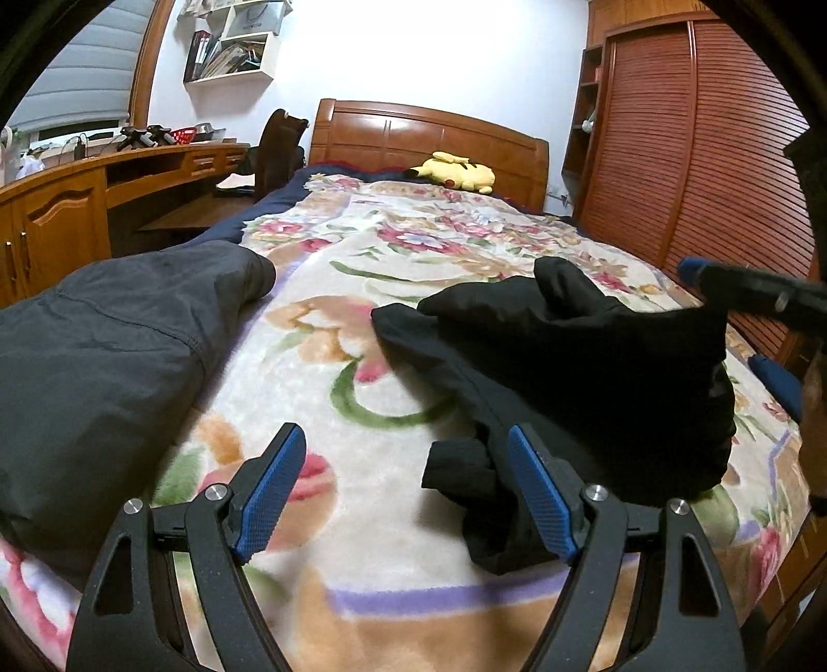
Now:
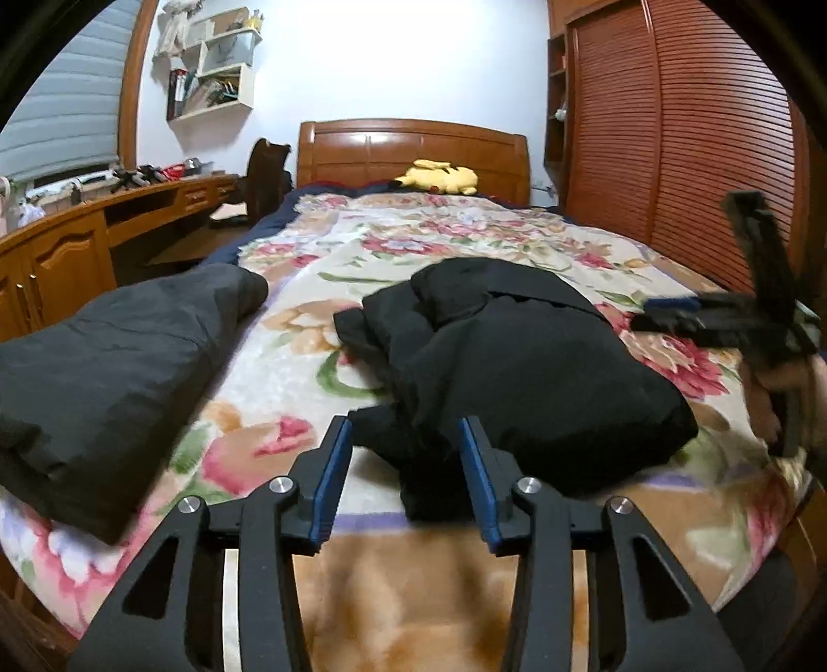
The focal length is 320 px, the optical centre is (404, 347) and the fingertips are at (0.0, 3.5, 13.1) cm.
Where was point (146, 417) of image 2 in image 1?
[123, 448]
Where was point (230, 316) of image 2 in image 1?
[231, 309]
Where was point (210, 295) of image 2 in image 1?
[210, 282]
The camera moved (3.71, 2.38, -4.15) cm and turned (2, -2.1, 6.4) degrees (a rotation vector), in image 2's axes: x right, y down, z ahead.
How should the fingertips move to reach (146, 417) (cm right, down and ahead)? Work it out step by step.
Same point in image 1: (123, 448)
Lens distortion: too large to triangulate
Estimated depth: about 15.3 cm
Right of the camera: about -16.8 cm
Down from the camera: about 4.5 cm
From the fingertips = (right, down, depth) - fingertips = (-16.8, 4.5, 15.3) - (0.0, 3.5, 13.1) = (-16.8, 1.0, 2.2) cm
Would the fingertips close on that exact spot? no
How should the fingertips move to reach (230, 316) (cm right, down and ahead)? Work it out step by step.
Same point in image 1: (231, 309)
Lens distortion: too large to triangulate
Estimated depth: about 28.9 cm
Right of the camera: about -17.6 cm
Down from the camera: about -3.2 cm
From the fingertips = (right, down, depth) - fingertips = (-17.6, -3.2, 28.9) - (0.0, 3.5, 13.1) = (-17.6, -6.7, 15.8) cm
Would the fingertips close on that exact spot? no
